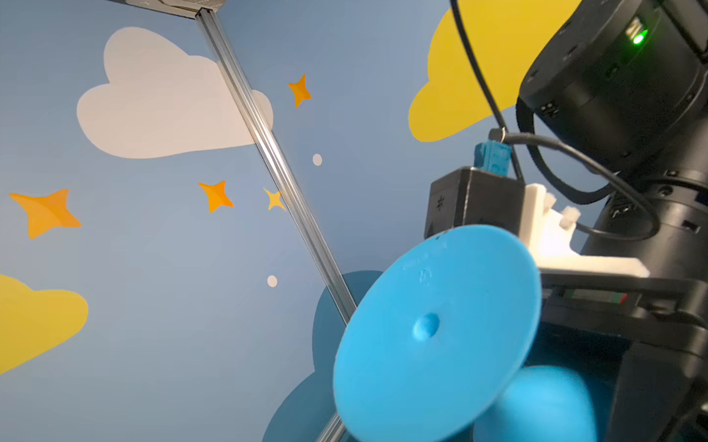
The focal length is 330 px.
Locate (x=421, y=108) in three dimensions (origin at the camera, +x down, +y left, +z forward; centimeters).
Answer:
(-18.9, -12.9, 64.7)

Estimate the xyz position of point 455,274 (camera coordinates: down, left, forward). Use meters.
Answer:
(0.019, -0.037, 0.117)

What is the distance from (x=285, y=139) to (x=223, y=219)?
23.8 cm

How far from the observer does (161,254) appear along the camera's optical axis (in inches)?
22.43

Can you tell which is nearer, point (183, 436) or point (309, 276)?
point (183, 436)

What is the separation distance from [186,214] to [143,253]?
4.03 inches

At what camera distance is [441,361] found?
10.0cm

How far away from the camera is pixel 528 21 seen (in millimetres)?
537

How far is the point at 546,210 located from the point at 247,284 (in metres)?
0.620

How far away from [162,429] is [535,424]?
1.845 ft

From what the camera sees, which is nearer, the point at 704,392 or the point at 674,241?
the point at 704,392

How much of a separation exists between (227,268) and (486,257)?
0.619m

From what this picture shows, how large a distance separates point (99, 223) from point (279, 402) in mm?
414

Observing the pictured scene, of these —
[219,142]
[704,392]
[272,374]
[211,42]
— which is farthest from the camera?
[211,42]

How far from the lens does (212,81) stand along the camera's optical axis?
30.69 inches

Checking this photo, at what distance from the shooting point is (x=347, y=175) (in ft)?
2.510

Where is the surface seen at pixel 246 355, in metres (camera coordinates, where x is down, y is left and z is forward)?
(0.242, 0.204, 0.619)

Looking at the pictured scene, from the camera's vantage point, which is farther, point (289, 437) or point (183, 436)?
point (289, 437)

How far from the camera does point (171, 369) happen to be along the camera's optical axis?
51.6 centimetres

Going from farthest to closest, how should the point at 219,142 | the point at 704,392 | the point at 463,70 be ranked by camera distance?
1. the point at 219,142
2. the point at 463,70
3. the point at 704,392

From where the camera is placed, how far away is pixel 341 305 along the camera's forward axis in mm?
850

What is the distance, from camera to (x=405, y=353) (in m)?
0.113

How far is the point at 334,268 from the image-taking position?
84.3 centimetres
